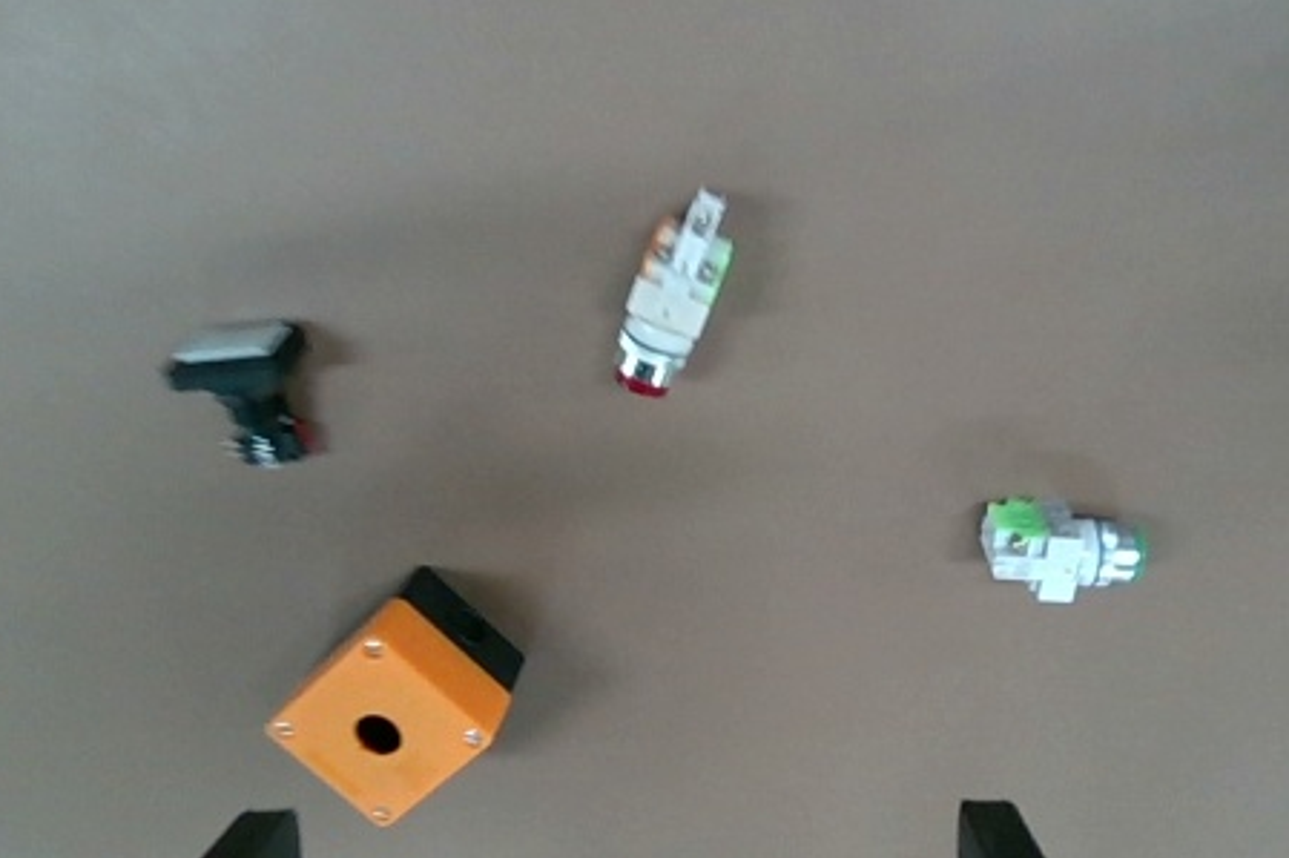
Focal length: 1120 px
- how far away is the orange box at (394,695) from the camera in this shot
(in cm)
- 47.8 cm
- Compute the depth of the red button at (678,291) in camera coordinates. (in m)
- 0.428 m
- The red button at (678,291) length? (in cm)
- 8.6 cm
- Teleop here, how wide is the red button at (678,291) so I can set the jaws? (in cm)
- 3.2 cm
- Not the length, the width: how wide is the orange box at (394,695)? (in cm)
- 9.9 cm
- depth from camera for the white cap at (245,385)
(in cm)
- 46.6 cm
